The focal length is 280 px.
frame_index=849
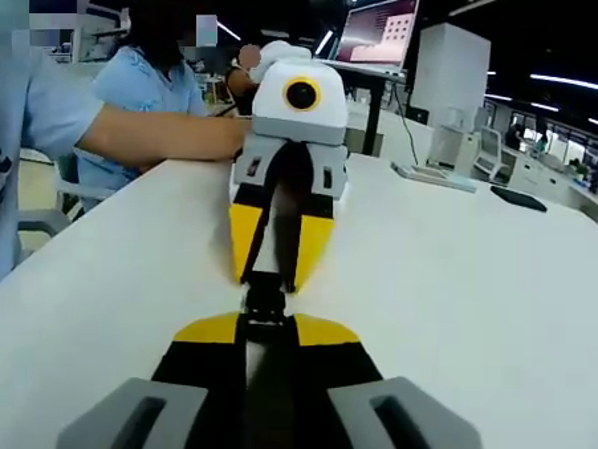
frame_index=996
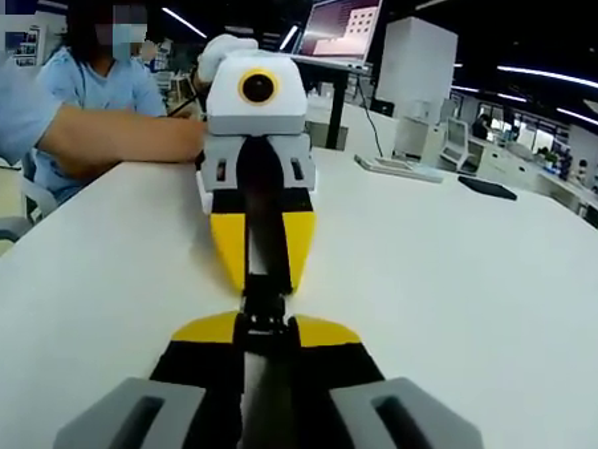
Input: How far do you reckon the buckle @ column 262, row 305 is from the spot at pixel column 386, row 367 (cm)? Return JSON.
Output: {"value_cm": 7.0}
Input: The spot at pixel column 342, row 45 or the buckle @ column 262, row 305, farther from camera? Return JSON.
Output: {"value": "spot at pixel column 342, row 45"}
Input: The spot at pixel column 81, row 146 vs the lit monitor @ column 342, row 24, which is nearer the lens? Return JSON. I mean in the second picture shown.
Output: {"value": "spot at pixel column 81, row 146"}
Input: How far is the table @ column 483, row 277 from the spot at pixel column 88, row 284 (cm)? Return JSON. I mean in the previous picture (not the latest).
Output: {"value_cm": 29.2}
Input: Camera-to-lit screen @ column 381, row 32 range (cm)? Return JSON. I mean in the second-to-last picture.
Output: {"value_cm": 63.3}
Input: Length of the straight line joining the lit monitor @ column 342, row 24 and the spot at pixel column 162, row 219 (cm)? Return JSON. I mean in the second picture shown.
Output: {"value_cm": 76.0}
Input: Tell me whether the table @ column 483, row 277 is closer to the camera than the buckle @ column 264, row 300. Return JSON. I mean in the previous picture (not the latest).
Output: {"value": false}
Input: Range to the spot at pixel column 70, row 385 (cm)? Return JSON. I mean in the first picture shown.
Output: {"value_cm": 7.3}
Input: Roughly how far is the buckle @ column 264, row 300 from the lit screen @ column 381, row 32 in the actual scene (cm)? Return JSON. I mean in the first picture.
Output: {"value_cm": 80.0}
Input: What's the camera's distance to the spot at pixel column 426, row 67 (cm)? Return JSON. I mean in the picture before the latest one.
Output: {"value_cm": 417.0}
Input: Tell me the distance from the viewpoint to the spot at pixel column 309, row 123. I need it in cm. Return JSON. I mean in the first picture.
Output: {"value_cm": 20.7}
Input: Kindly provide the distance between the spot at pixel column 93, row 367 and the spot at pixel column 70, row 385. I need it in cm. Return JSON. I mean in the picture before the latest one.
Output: {"value_cm": 1.5}
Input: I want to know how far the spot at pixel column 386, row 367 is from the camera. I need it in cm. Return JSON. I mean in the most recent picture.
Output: {"value_cm": 12.1}
